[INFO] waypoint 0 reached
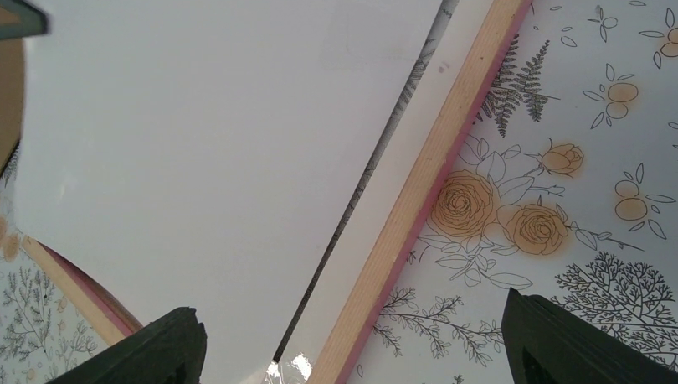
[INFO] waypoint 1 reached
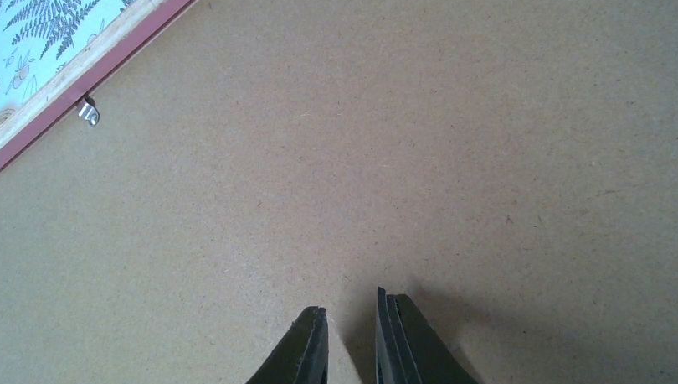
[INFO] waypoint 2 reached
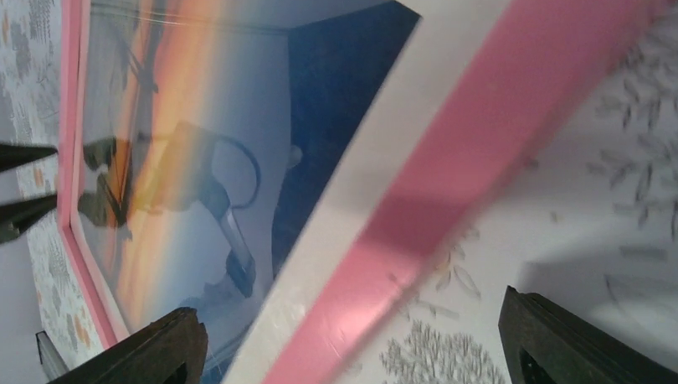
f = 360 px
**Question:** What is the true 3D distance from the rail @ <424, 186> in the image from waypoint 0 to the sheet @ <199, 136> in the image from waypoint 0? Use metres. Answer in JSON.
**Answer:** {"result_m": 0.180}

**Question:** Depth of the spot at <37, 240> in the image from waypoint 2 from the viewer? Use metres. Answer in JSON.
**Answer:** {"result_m": 0.671}

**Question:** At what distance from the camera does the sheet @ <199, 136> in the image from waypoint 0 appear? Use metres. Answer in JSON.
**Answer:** {"result_m": 0.280}

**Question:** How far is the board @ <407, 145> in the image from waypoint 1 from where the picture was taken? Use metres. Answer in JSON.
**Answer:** {"result_m": 0.112}

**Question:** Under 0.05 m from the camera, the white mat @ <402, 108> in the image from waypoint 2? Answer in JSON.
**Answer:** {"result": false}

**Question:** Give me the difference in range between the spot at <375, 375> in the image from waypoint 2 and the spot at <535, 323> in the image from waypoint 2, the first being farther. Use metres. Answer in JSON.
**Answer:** {"result_m": 0.053}

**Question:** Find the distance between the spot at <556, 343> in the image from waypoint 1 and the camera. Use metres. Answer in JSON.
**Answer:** {"result_m": 0.085}

